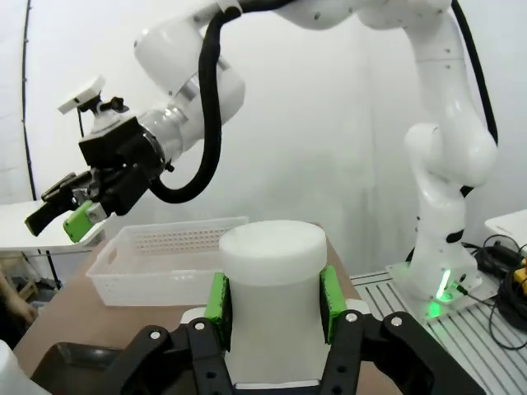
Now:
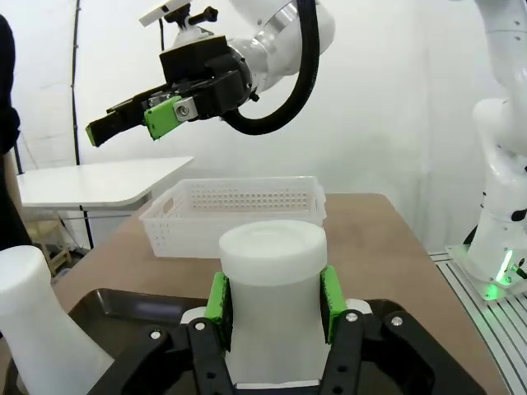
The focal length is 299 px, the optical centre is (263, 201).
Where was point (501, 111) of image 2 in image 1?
[432, 138]
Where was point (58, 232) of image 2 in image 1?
[22, 265]
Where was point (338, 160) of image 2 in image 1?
[283, 181]
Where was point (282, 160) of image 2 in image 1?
[228, 184]
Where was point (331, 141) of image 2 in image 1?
[275, 163]
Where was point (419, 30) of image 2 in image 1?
[360, 45]
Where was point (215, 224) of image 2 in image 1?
[151, 278]
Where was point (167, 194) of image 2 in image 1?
[111, 244]
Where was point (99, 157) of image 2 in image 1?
hidden
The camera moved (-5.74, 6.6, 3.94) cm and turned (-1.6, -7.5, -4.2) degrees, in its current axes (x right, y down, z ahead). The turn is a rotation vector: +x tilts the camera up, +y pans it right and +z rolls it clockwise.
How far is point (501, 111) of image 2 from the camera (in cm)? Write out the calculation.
Match in image 1: (432, 138)
Lens distortion: too large to triangulate
Depth by eye ≈ 44.8 cm
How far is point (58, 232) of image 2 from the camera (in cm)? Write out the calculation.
Match in image 1: (22, 265)
Lens distortion: too large to triangulate
Depth by eye ≈ 196.3 cm
